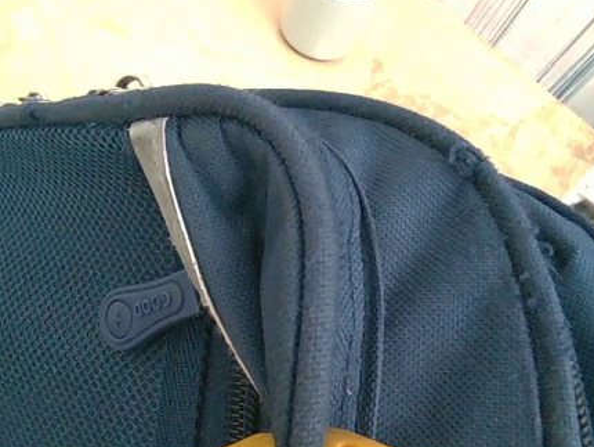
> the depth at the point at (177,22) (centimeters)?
50.6
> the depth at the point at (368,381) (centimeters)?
10.0
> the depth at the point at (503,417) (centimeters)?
9.9
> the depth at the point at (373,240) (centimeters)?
10.9
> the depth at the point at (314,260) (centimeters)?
8.3
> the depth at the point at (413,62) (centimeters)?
58.2
